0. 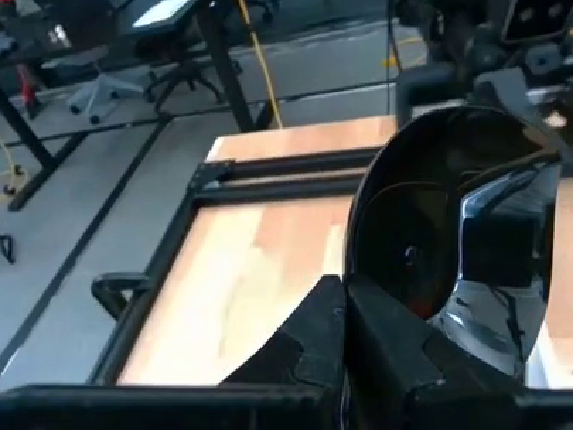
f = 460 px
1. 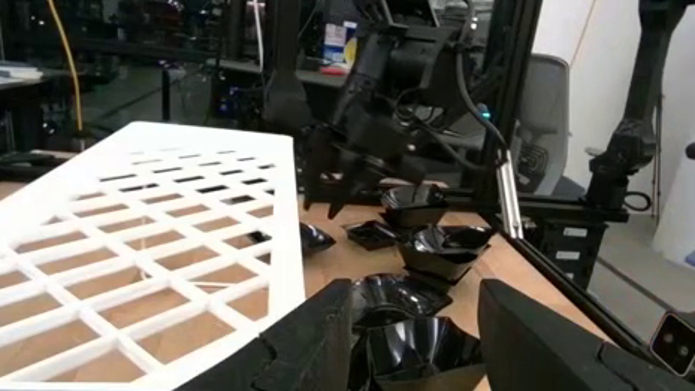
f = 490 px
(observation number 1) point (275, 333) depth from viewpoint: 7.5cm
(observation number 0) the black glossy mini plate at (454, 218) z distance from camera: 12.7cm
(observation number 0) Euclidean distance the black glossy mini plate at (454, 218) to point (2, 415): 11.6cm
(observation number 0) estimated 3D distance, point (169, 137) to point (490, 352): 274.5cm
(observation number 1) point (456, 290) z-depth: 53.1cm
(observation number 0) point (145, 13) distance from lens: 180.5cm
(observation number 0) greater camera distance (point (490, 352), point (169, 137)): Point (169, 137)
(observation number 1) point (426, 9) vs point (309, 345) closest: Point (309, 345)
